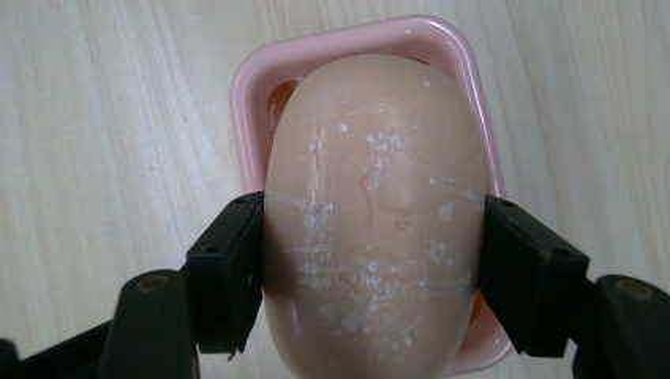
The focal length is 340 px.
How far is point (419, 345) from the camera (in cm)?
7.3
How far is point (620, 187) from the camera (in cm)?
14.4
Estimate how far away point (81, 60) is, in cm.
14.9
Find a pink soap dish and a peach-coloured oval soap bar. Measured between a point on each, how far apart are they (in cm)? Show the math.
Pink soap dish: pixel (417, 37), depth: about 11.1 cm
Peach-coloured oval soap bar: pixel (375, 187), depth: about 7.2 cm
Gap in the image plane: about 5.3 cm
Depth gap = 11.1 - 7.2 = 3.9 cm
Straight-line distance = sqrt(gap in the image plane^2 + depth gap^2) = sqrt(5.3^2 + 3.9^2) = 6.6 cm
